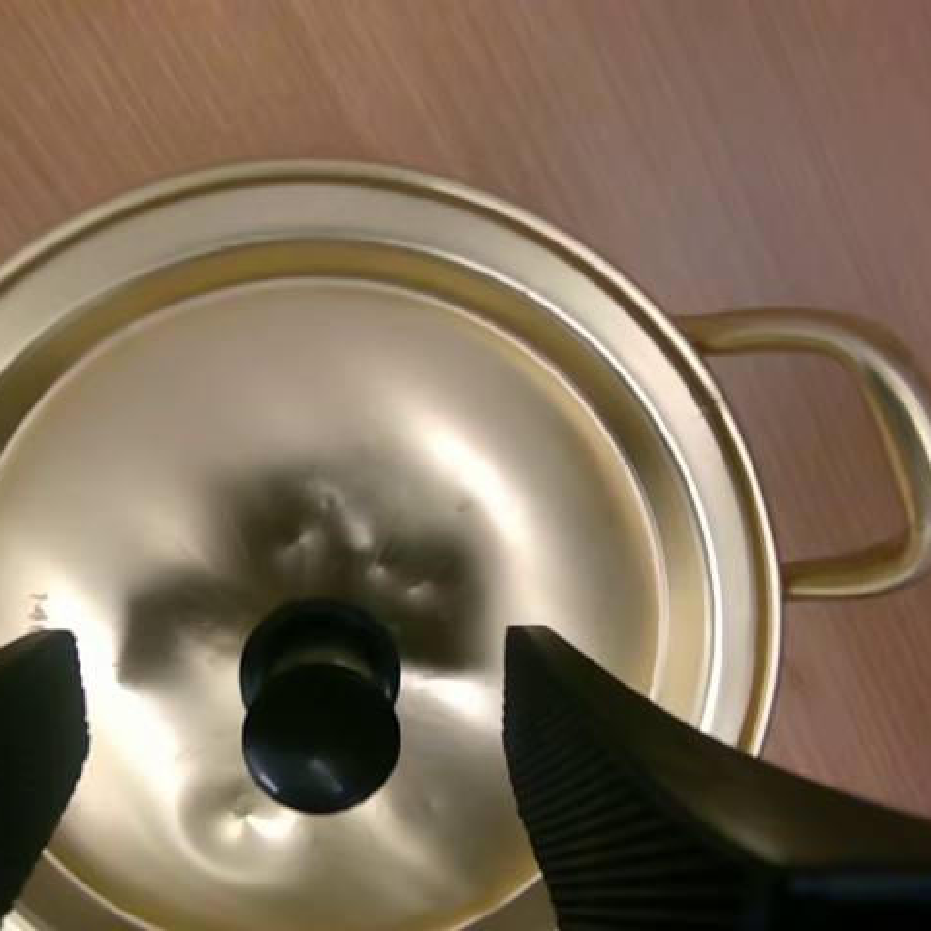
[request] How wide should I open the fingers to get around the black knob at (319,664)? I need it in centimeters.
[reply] 2.1 centimeters
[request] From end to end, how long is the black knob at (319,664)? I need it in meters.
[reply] 0.034 meters
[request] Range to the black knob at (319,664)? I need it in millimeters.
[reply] 114 millimeters
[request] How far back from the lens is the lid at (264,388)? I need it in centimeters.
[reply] 13.4 centimeters
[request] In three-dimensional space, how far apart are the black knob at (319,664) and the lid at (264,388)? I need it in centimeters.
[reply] 4.9 centimeters
